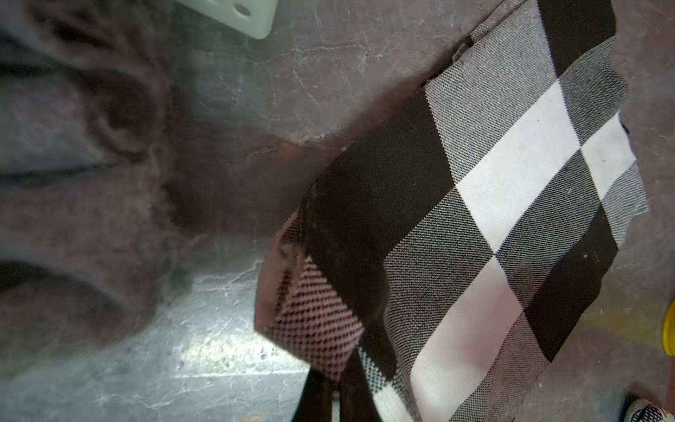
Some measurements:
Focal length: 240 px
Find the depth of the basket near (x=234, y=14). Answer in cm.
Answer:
12.2 centimetres
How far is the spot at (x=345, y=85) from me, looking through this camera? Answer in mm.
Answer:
166 millimetres
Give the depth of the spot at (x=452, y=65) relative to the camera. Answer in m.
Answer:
0.192 metres
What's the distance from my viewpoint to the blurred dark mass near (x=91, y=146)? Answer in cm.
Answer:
7.9 centimetres
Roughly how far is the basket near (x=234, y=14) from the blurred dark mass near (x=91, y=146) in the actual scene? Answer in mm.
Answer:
91 millimetres
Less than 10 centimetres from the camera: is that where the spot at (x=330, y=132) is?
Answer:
no
